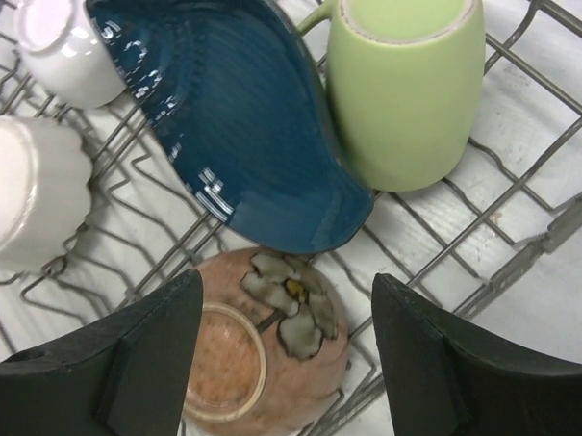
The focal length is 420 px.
to get centred horizontally in the frame, the light green mug needs to go left.
Of the brown bowl seen at (270, 360) and the blue dish seen at (211, 57), the object located closer to the end-effector's fingertips is the brown bowl.
Direction to move the gripper sideways, away from the dish rack seen at (457, 236): left.
